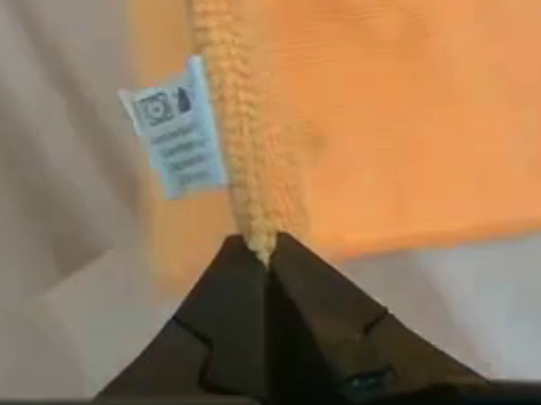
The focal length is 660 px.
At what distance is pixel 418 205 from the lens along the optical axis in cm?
24.3

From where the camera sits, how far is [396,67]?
0.241 m

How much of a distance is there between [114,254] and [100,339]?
3.1 centimetres

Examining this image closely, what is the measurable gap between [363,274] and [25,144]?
5.18 inches

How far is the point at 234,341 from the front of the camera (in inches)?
2.78

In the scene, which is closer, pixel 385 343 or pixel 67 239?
pixel 385 343

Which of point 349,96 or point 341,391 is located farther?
point 349,96

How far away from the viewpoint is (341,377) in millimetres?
66

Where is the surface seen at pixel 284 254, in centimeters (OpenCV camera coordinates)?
(0.2, 0.7, 9.8)

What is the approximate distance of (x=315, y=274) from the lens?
0.090 metres

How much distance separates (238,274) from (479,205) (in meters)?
0.179

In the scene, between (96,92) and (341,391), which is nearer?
(341,391)

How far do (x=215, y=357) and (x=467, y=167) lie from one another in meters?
0.198

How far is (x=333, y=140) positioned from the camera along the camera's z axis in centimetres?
23.6

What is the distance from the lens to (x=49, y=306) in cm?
23.0

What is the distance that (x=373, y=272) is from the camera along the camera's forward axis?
0.821ft

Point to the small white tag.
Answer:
(173,142)

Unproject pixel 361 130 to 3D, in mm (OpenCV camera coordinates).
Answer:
(31, -26, 238)
